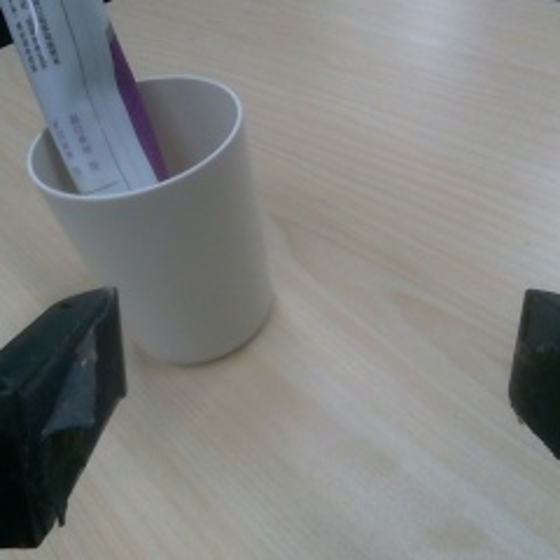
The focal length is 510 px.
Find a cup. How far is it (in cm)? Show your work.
Location: (166, 239)
Edge pixels: (89, 267), (250, 182)
Span in pixels = √((250 − 89)² + (267 − 182)²) = 182 px
Actual span ≈ 6.6 cm
Depth = focal length × actual span / span in pixels = 510 × 6.6 / 182 = 18.5 cm
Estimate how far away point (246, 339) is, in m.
0.22
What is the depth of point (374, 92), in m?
0.36
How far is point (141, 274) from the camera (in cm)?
17.9
